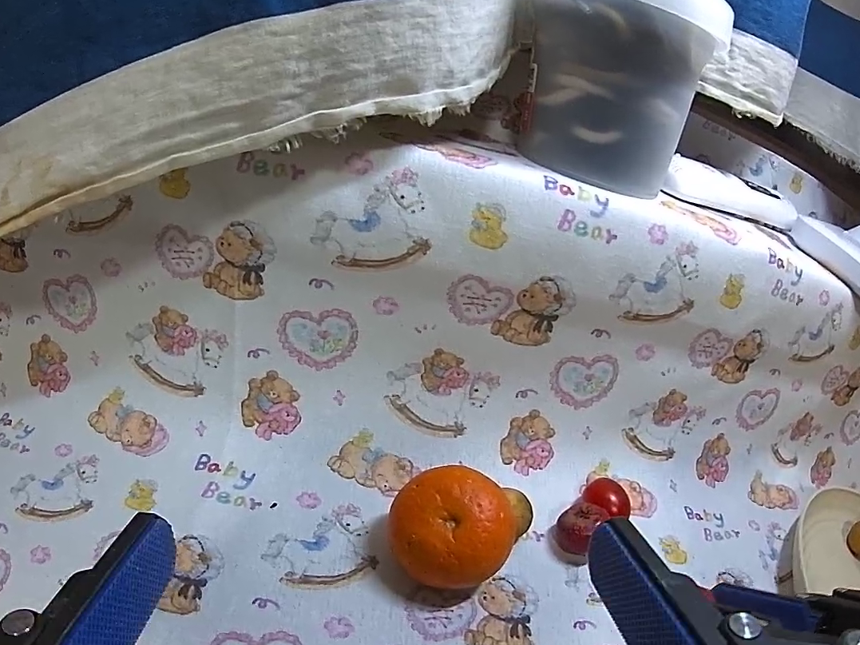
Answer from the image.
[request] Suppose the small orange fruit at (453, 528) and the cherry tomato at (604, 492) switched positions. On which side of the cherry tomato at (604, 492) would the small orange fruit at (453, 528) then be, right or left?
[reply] right
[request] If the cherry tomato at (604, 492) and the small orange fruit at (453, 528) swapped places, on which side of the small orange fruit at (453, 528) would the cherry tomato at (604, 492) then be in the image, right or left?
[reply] left
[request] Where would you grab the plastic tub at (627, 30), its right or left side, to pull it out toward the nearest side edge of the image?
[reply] right
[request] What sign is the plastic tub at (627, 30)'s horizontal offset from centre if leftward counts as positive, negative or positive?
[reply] negative
